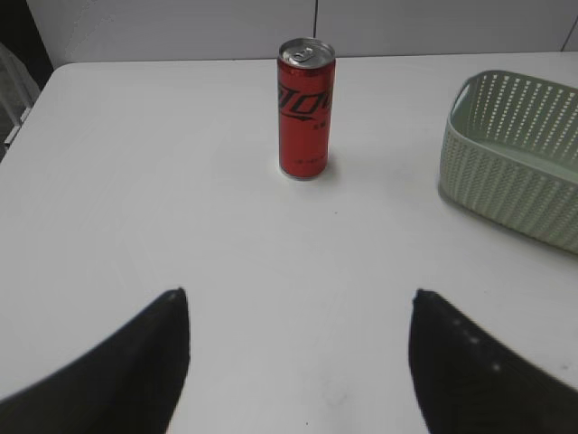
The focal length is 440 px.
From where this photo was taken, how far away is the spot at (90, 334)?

37.3 cm

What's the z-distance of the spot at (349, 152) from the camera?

51.7 cm

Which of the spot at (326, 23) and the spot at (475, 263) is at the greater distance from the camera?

the spot at (326, 23)

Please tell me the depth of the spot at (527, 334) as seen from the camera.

35.7 cm

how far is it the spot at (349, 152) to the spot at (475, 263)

18.8 cm

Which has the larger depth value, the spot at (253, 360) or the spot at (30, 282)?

the spot at (30, 282)

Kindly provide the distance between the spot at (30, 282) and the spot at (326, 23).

53.3 cm

